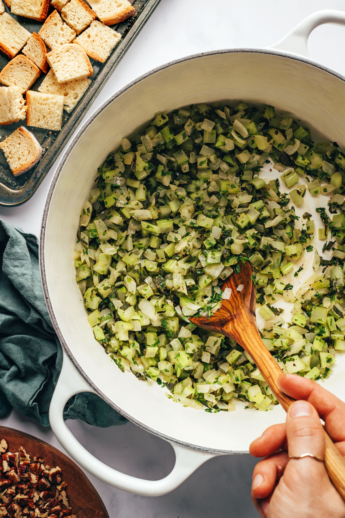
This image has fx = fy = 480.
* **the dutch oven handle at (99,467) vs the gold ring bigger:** dutch oven handle
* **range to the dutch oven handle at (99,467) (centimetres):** 34
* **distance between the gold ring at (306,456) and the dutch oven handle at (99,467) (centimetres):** 15
